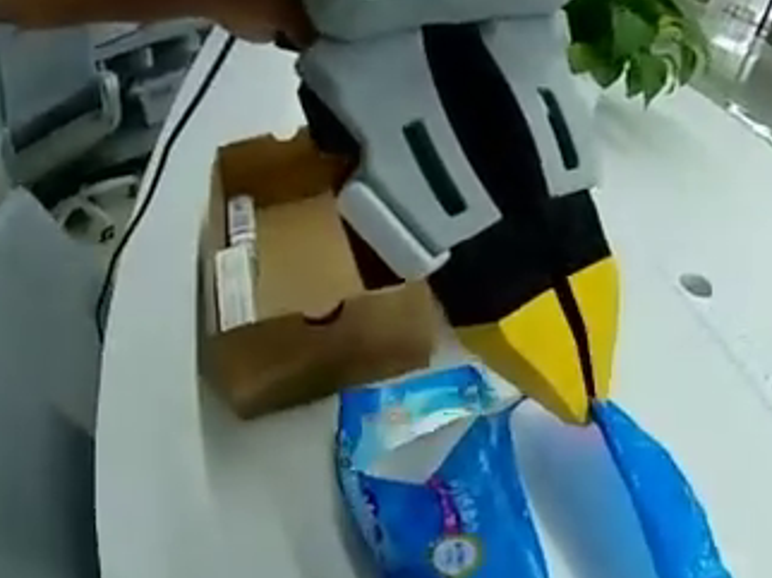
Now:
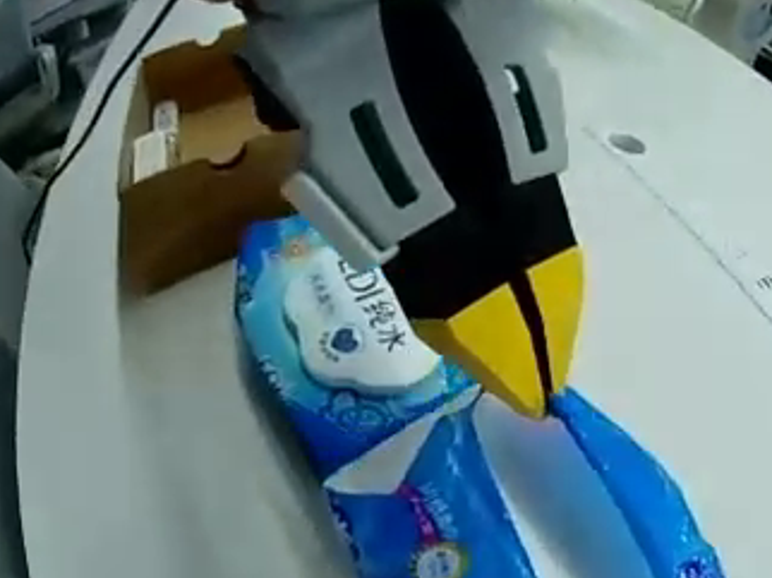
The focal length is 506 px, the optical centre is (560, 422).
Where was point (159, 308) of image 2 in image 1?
[253, 434]
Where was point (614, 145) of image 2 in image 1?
[684, 286]
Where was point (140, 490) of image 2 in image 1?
out of view
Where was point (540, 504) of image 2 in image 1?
moved
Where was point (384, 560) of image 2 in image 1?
moved
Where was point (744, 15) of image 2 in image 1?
out of view
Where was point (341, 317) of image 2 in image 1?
hidden
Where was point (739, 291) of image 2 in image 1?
out of view
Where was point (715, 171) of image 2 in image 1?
out of view
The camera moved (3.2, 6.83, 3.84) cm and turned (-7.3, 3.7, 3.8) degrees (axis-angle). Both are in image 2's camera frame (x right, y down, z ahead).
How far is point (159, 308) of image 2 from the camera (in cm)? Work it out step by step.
Same point in image 1: (253, 434)
Lens distortion: too large to triangulate
Estimated depth ~ 25.6 cm
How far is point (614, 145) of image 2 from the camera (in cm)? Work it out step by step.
Same point in image 1: (684, 286)
Lens distortion: too large to triangulate
Estimated depth ~ 46.6 cm
